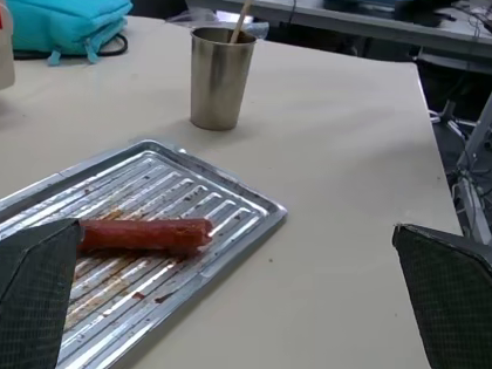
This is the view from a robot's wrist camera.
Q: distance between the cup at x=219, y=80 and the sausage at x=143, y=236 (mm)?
It comes to 205 mm.
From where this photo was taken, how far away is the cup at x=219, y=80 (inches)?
Maybe 16.8 in.
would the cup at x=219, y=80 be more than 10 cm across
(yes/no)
no
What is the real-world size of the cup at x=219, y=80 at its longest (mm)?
It comes to about 100 mm.
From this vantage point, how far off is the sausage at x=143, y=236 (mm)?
282 mm.
